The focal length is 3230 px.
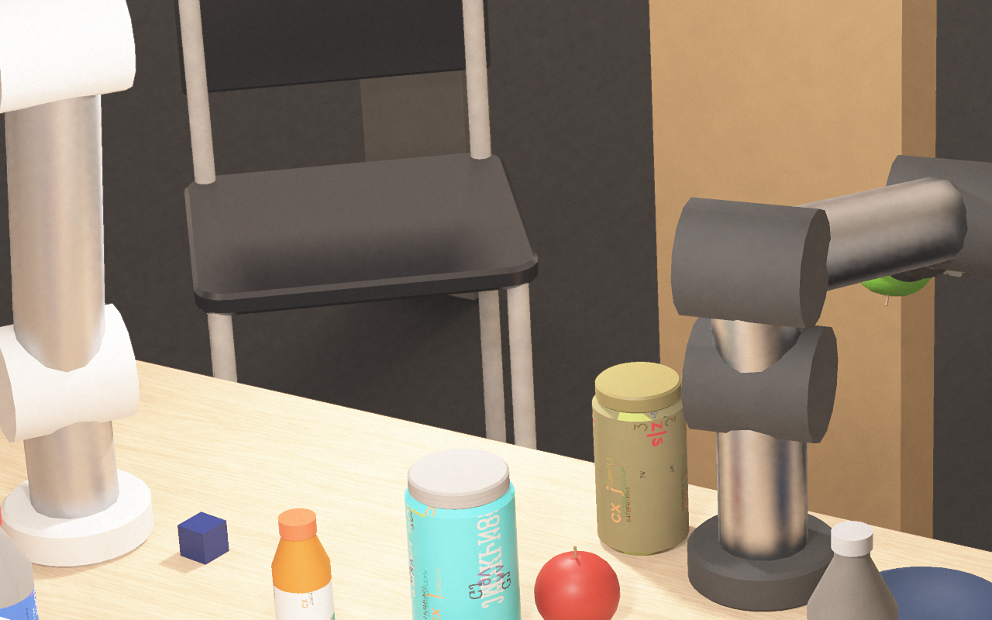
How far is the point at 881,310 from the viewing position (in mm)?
3681

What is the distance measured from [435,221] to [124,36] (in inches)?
69.06

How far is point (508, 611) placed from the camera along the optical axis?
2.571 m

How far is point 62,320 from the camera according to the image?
2.665 metres

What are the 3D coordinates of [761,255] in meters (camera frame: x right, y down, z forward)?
(0.205, -0.042, 2.497)

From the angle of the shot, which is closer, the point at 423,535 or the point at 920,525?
the point at 423,535

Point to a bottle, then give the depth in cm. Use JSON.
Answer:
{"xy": [301, 570], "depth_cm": 252.3}

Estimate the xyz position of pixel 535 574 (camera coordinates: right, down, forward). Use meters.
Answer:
(0.033, 0.222, 2.706)

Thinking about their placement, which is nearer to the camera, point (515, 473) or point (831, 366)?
point (831, 366)

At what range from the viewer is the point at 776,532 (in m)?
2.626

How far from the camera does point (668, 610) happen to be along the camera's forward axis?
264.0 cm

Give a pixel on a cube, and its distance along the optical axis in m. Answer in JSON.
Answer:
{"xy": [203, 538], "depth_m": 2.739}

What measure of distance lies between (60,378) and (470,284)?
1.435 meters

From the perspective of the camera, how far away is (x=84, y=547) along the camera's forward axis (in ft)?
9.007

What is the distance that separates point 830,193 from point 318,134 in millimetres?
2307

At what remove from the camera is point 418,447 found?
293.4cm

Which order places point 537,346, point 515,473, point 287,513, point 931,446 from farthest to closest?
1. point 537,346
2. point 931,446
3. point 515,473
4. point 287,513

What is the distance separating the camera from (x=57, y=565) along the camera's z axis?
2.752 m

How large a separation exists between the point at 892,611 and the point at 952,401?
242.8 cm
